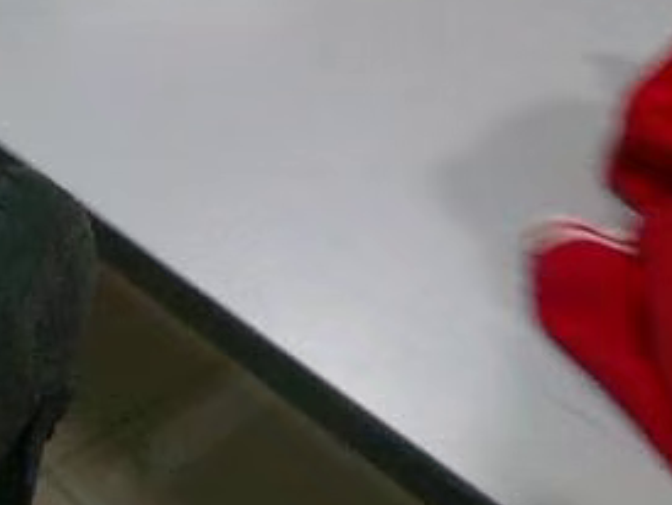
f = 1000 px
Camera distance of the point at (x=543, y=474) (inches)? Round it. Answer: 10 in
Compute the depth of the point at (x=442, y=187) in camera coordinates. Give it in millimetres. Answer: 344 mm
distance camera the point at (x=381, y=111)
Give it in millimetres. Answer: 380 mm
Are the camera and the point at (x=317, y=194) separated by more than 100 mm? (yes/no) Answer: Yes
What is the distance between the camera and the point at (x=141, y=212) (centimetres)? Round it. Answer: 31 cm
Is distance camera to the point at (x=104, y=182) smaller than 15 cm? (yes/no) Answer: No
